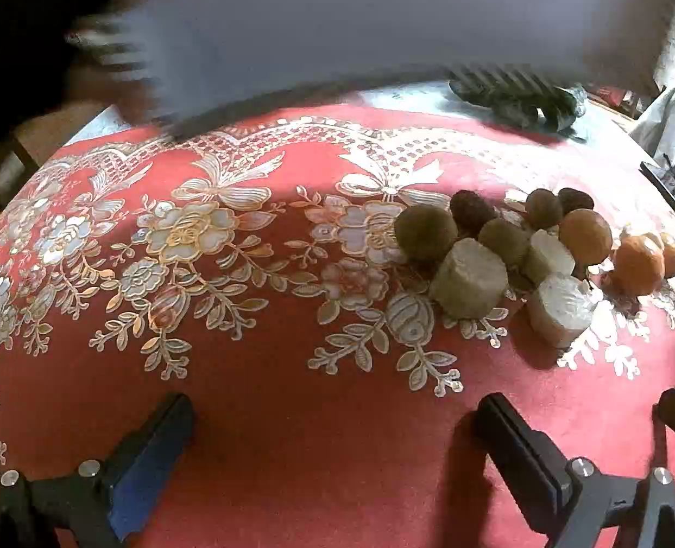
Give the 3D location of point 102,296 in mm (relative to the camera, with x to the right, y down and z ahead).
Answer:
(-122, 9, 142)

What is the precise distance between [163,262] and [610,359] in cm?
23.1

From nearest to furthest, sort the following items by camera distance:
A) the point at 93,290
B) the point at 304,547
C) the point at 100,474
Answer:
1. the point at 100,474
2. the point at 304,547
3. the point at 93,290

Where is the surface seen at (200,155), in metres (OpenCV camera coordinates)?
(-0.103, -0.091, 0.226)

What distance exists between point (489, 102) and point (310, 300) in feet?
1.038

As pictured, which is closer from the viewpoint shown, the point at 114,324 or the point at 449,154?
the point at 114,324

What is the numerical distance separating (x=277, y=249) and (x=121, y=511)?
13.0 cm

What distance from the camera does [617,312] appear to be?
0.136 m

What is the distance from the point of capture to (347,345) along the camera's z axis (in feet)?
0.417

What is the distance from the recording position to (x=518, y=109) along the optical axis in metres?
0.282

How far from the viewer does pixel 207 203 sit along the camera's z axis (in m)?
0.186

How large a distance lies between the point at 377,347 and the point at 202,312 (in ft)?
0.250

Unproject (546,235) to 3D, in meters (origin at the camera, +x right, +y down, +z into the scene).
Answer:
(0.108, -0.022, 0.148)

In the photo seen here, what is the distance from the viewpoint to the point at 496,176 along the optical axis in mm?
210

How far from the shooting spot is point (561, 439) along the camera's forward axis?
0.097 meters

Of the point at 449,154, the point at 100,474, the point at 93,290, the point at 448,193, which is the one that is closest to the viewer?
the point at 100,474

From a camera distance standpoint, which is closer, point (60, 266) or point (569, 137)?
point (60, 266)

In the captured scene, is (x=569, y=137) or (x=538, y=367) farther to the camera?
(x=569, y=137)

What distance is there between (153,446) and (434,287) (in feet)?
0.397

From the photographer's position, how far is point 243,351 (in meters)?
0.125

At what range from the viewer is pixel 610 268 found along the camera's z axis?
6.17 inches

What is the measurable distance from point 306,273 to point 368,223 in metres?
0.046

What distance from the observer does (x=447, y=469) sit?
0.312ft
